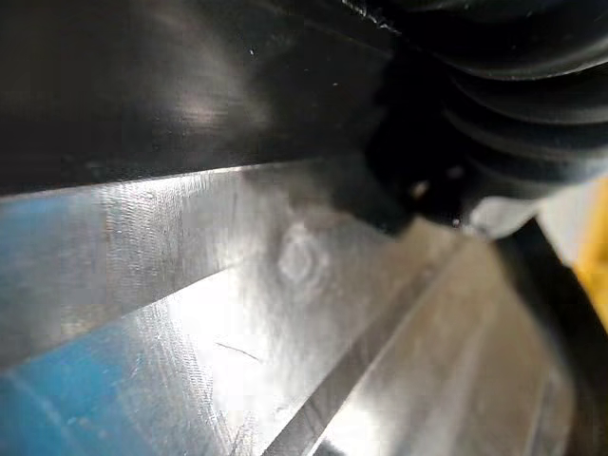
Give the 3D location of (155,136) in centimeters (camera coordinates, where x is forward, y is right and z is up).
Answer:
(5.5, -3.0, 1.9)

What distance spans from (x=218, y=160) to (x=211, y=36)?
0.027m

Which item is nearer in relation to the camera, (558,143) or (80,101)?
(80,101)

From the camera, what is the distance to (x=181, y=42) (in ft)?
0.153

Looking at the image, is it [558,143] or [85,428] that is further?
[558,143]

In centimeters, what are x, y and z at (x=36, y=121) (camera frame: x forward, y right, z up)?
(4.2, -4.1, 1.7)

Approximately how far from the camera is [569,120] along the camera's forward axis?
5.9 cm

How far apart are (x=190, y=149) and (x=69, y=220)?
2.6 cm

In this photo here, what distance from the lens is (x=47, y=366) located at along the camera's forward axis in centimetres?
4.0

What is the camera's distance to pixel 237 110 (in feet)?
0.201

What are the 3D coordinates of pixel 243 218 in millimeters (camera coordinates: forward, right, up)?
(73, -17, 5)

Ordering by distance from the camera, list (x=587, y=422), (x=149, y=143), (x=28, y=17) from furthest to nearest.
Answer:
(x=587, y=422) > (x=149, y=143) > (x=28, y=17)

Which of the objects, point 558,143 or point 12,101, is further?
point 558,143

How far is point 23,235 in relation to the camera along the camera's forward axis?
4.3 centimetres

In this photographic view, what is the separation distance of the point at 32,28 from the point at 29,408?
0.159 ft

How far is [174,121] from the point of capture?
0.055 metres

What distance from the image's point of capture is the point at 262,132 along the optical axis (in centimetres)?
7.0

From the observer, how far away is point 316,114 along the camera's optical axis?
0.073 meters

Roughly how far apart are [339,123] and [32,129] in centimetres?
6.3

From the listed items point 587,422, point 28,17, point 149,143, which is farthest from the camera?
point 587,422

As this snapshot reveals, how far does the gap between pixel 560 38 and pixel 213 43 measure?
5.6cm

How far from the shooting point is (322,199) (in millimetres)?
91
